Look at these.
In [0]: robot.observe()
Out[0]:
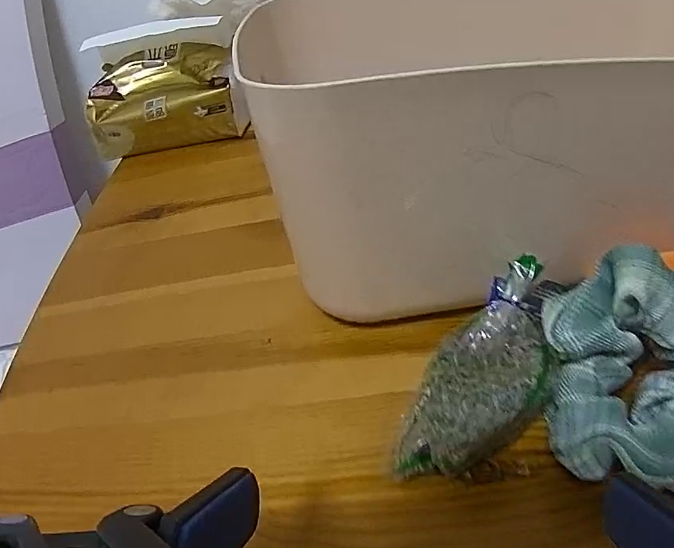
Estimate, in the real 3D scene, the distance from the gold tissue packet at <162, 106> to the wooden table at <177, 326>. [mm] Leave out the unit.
237

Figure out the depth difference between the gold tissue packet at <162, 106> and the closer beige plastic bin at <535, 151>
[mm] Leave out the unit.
257

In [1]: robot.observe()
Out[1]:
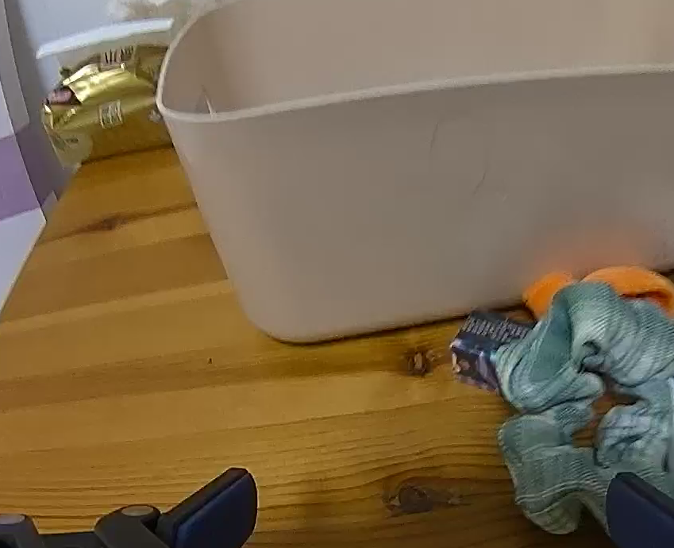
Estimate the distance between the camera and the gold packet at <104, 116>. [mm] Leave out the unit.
453

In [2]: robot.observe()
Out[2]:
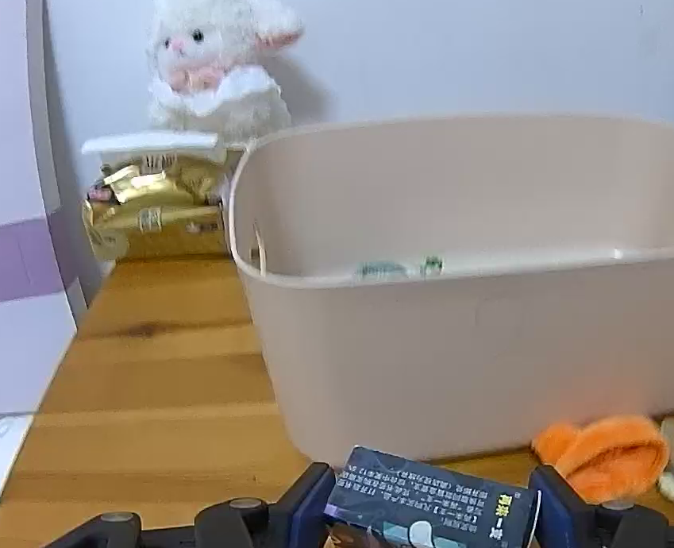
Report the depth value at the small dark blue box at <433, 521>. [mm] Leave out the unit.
125

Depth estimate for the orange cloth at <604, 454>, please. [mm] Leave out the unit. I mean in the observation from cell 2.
258

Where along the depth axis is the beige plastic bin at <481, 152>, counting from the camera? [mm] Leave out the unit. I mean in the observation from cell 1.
197

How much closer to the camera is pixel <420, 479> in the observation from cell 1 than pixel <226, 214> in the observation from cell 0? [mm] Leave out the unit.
170

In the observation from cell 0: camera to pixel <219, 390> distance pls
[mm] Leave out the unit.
261

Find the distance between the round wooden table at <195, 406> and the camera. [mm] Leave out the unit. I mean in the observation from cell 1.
258

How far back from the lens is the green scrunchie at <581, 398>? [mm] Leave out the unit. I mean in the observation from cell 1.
184

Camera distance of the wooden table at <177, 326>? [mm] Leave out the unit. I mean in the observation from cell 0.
302

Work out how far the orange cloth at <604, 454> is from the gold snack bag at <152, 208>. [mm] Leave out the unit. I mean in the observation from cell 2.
403

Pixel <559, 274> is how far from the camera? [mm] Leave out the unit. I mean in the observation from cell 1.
242

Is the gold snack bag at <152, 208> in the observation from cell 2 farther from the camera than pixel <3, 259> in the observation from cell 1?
no

